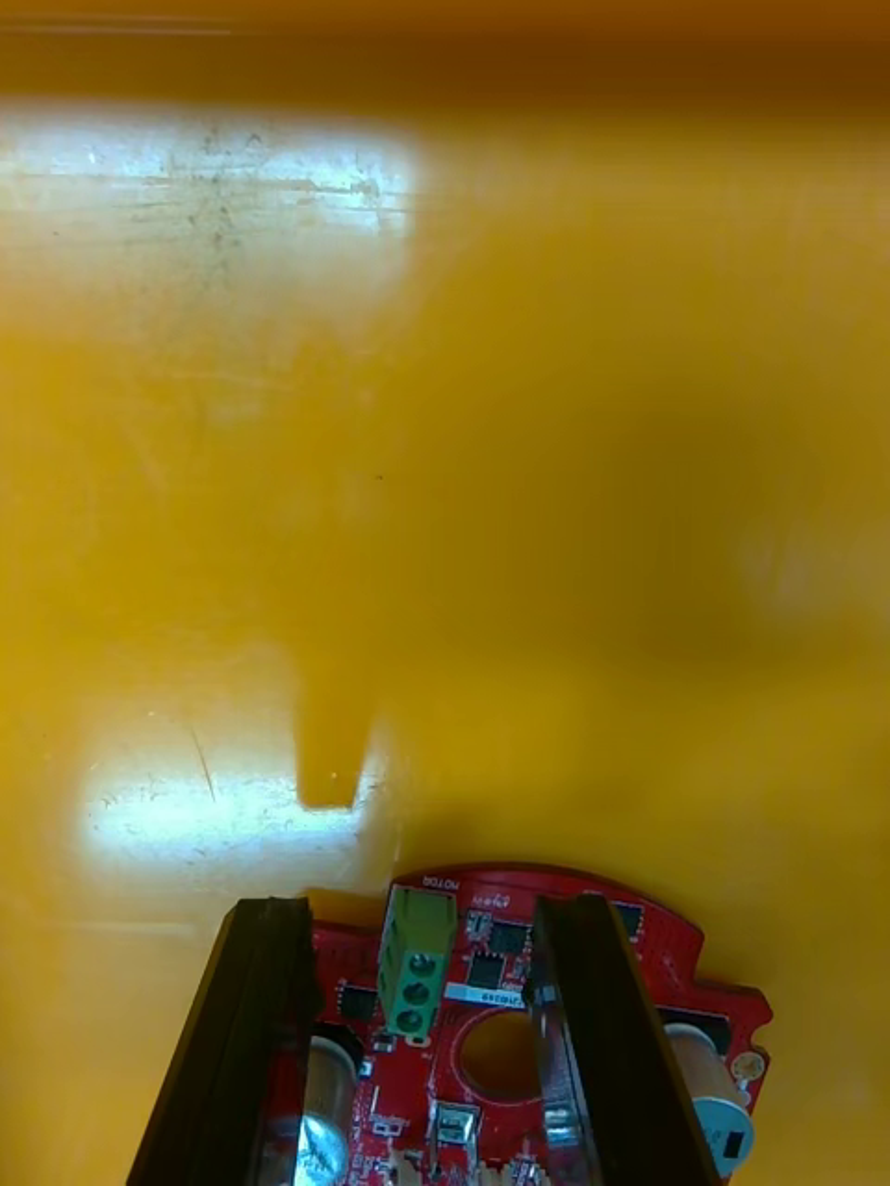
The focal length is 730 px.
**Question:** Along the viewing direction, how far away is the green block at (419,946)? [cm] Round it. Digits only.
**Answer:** 11

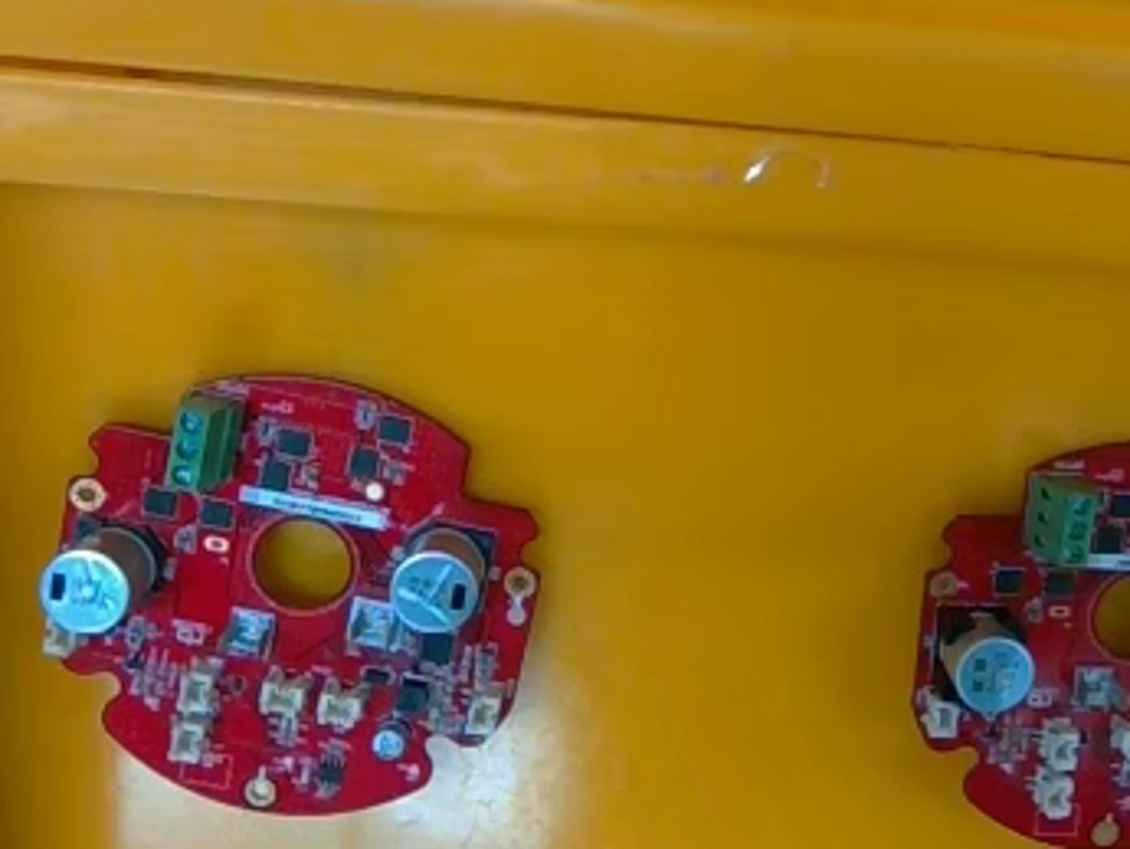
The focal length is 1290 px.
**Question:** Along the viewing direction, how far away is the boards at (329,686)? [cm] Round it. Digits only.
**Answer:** 26

